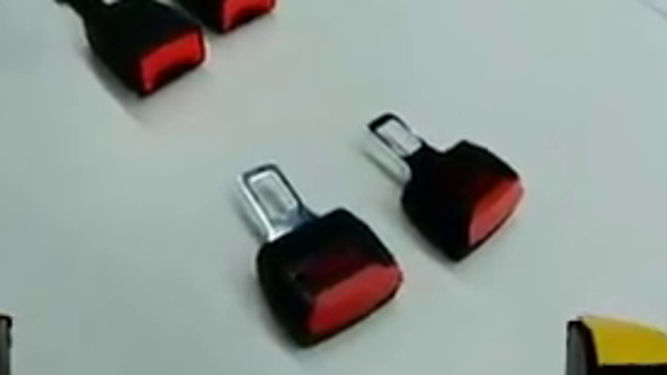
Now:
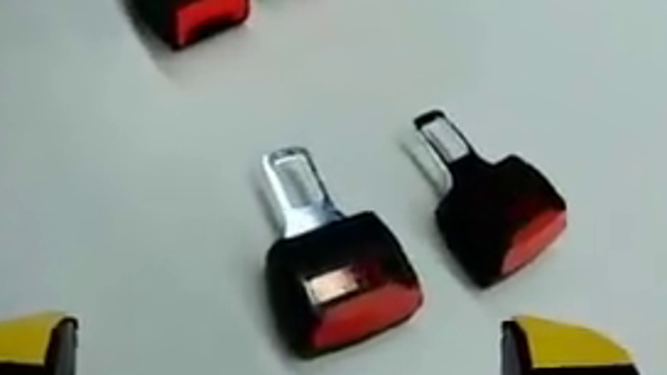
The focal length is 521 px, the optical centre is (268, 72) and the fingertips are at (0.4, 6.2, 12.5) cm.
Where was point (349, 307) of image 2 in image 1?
[338, 295]
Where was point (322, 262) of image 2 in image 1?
[307, 260]
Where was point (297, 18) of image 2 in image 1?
[251, 52]
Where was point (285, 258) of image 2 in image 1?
[273, 261]
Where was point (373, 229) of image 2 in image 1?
[348, 223]
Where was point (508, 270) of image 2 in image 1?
[476, 241]
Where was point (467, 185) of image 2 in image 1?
[424, 173]
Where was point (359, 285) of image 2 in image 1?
[344, 275]
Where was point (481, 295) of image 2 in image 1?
[455, 267]
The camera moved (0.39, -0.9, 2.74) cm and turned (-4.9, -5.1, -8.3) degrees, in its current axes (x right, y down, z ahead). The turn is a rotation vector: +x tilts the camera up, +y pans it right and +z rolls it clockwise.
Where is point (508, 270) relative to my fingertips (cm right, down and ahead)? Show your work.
Same point in image 1: (476, 241)
Lens distortion: too large to triangulate
Estimated depth ≈ 19.9 cm
Right of the camera ≈ 10.5 cm
Down from the camera ≈ 8.7 cm
From the fingertips = (right, down, depth) - fingertips = (10.5, 8.7, 19.9) - (0.4, 6.2, 12.5) = (10.1, 2.5, 7.4) cm
Is that point where the fingertips would close? no
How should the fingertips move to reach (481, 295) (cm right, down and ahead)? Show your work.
Same point in image 1: (455, 267)
Lens distortion: too large to triangulate
Estimated depth ≈ 20.6 cm
Right of the camera ≈ 9.7 cm
Down from the camera ≈ 10.1 cm
From the fingertips = (right, down, depth) - fingertips = (9.7, 10.1, 20.6) - (0.4, 6.2, 12.5) = (9.3, 3.9, 8.1) cm
Is that point where the fingertips would close? no
